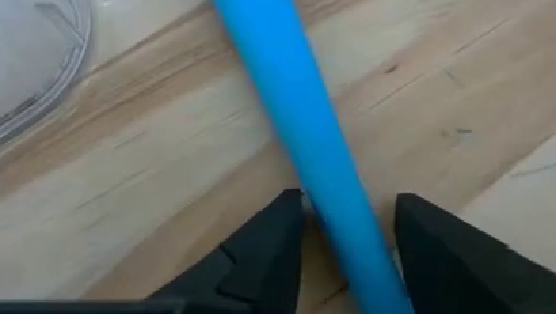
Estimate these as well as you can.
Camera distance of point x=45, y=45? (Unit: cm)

Point x=45, y=45 sits about 12.4 cm away.

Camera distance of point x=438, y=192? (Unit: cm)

Point x=438, y=192 sits about 11.6 cm away.

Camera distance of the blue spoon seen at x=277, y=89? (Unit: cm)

The blue spoon seen at x=277, y=89 sits about 10.7 cm away.

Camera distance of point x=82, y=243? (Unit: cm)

Point x=82, y=243 sits about 11.6 cm away.

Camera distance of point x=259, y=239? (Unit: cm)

Point x=259, y=239 sits about 7.9 cm away.

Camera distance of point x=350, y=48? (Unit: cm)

Point x=350, y=48 sits about 12.3 cm away.

